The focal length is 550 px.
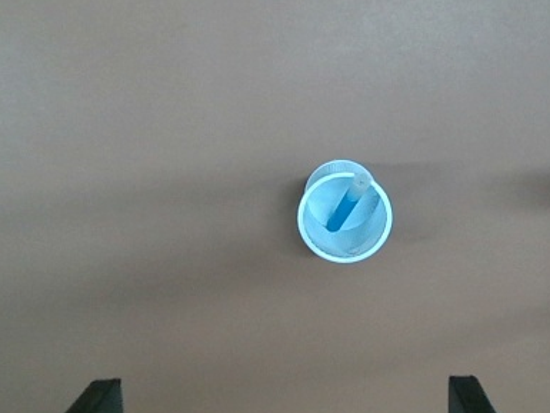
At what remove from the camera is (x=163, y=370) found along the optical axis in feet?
2.239

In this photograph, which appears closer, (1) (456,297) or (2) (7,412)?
(1) (456,297)

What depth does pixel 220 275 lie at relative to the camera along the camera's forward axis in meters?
0.651

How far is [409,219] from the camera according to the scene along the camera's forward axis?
2.028 ft

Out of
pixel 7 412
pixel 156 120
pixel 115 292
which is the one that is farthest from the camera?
pixel 7 412

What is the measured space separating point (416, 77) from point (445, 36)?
0.053 meters

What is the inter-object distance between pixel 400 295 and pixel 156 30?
15.84 inches

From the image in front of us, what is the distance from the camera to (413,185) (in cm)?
61.0

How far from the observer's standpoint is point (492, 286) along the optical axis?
0.626 m

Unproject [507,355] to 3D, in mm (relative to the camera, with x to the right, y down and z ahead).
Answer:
(277, 177, 641)

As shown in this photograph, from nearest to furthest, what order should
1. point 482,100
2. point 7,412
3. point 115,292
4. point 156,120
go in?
point 482,100
point 156,120
point 115,292
point 7,412

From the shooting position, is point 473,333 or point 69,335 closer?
point 473,333

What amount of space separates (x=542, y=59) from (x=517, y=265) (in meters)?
0.232

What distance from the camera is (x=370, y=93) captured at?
0.593m

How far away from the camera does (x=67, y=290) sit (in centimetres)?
67.1

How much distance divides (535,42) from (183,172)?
1.347ft

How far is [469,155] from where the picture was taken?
0.597m

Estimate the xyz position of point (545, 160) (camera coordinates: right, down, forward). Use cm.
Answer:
(30.1, -5.1, 59.1)

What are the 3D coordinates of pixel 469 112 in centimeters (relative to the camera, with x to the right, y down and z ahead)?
(21.4, -10.3, 58.7)

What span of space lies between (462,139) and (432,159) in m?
0.040

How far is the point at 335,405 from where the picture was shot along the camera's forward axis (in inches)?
26.49

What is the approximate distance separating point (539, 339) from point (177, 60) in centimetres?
52.4
